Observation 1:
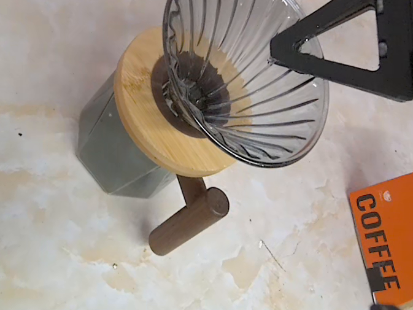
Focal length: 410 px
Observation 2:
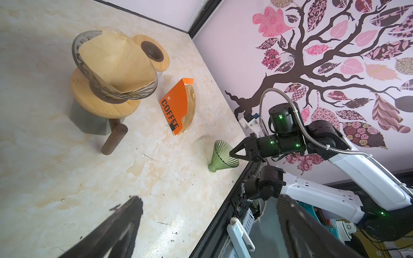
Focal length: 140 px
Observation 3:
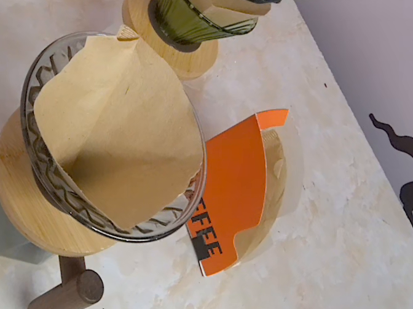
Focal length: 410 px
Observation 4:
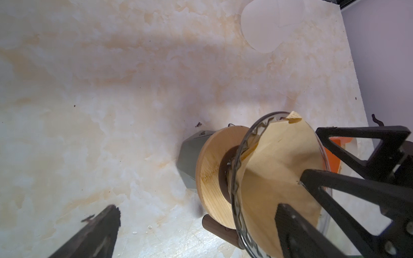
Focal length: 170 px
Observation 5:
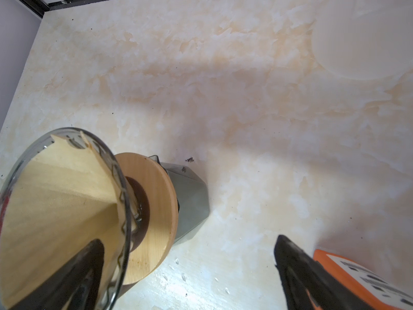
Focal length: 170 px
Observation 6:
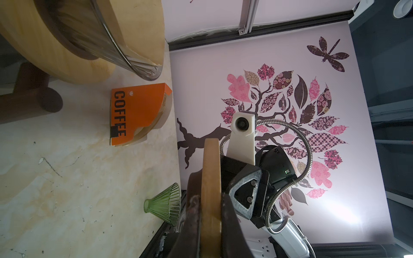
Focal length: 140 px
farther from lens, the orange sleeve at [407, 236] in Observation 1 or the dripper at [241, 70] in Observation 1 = The orange sleeve
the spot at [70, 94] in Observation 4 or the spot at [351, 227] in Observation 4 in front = The spot at [351, 227] in Observation 4
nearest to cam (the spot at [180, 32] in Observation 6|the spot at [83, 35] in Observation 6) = The spot at [83, 35] in Observation 6
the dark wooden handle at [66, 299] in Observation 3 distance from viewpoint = 245 millimeters
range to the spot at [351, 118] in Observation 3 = 737 millimeters
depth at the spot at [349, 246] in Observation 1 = 462 millimeters
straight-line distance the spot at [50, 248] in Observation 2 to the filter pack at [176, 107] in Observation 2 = 320 millimeters
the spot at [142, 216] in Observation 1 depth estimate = 340 millimeters
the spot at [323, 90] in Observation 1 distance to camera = 241 millimeters
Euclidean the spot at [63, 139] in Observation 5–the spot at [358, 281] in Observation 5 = 220 millimeters
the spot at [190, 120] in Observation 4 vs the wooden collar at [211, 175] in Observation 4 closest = The wooden collar at [211, 175] in Observation 4
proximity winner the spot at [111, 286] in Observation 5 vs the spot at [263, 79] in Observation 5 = The spot at [111, 286] in Observation 5
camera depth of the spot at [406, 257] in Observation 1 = 432 millimeters
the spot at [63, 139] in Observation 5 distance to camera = 98 millimeters
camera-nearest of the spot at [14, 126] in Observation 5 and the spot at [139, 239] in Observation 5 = The spot at [139, 239] in Observation 5
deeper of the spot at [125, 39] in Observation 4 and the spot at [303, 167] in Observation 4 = The spot at [125, 39] in Observation 4
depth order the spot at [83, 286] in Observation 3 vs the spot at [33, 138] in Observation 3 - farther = The spot at [83, 286] in Observation 3
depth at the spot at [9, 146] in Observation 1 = 297 millimeters
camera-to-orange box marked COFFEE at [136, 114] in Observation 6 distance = 292 millimeters
